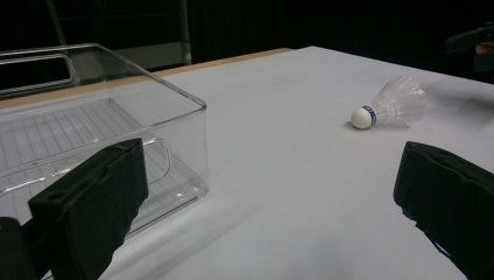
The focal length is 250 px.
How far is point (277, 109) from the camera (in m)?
0.360
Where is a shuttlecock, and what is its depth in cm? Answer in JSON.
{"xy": [394, 105], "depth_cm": 30.0}
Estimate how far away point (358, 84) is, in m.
0.471
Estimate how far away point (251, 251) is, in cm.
16.7
